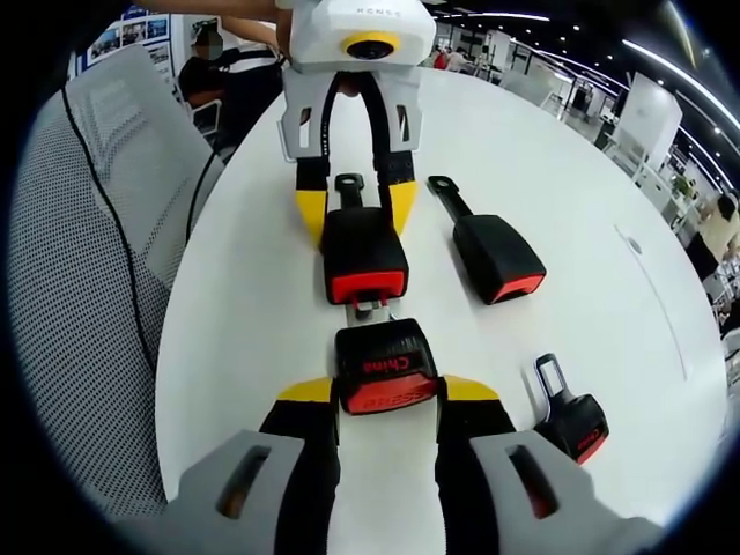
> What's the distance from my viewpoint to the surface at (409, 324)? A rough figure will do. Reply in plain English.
The distance from the camera to the surface at (409, 324) is 13 cm.
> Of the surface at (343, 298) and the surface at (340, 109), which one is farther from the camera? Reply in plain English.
Measured from the camera, the farther of the surface at (340, 109) and the surface at (343, 298) is the surface at (340, 109).
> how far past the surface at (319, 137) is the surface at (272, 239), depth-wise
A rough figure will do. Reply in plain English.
The surface at (272, 239) is farther from the camera than the surface at (319, 137) by 6 cm.
